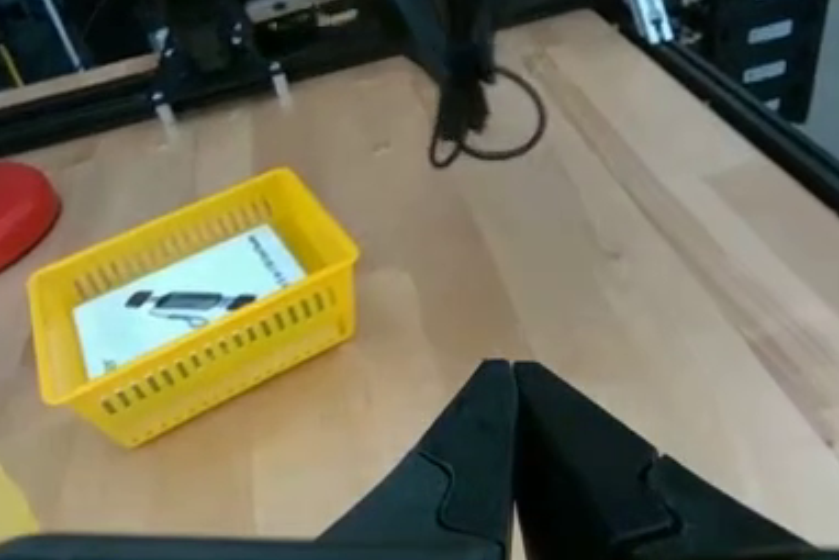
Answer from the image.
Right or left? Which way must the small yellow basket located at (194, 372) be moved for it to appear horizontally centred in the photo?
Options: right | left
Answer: right
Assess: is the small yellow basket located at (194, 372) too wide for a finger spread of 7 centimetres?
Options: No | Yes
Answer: Yes
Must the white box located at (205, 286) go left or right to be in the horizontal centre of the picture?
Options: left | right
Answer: right
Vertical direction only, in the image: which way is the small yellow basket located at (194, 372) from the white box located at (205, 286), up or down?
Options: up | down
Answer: down
